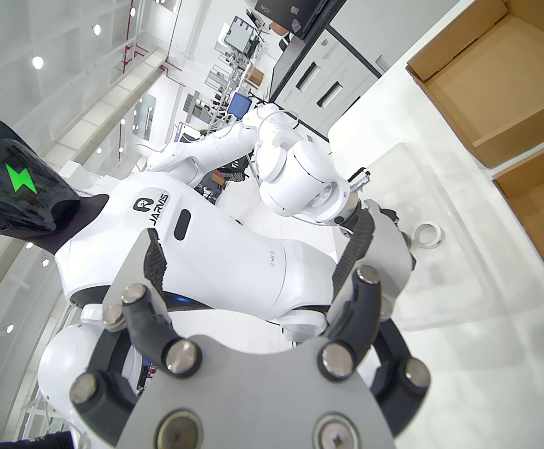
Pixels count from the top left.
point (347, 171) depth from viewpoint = 61.7 centimeters
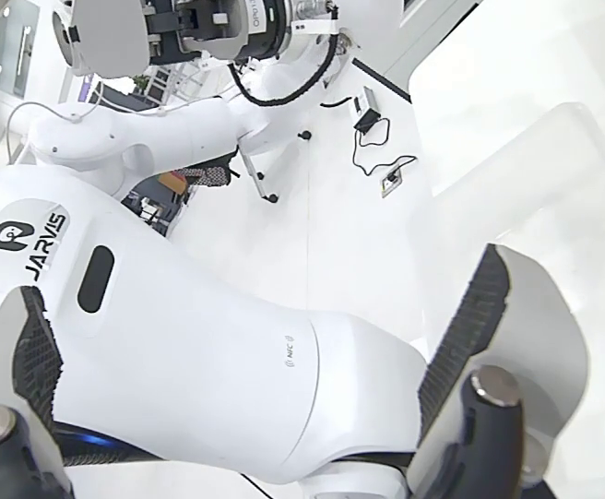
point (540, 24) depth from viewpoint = 59.3 centimeters
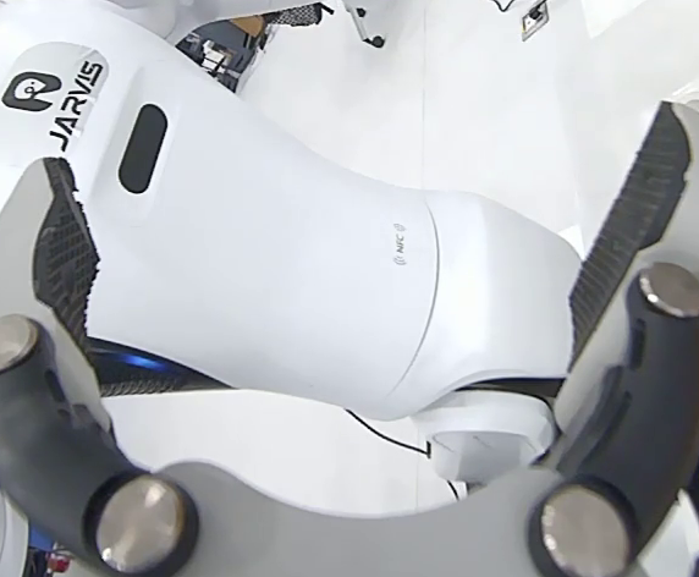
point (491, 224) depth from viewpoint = 54.4 centimeters
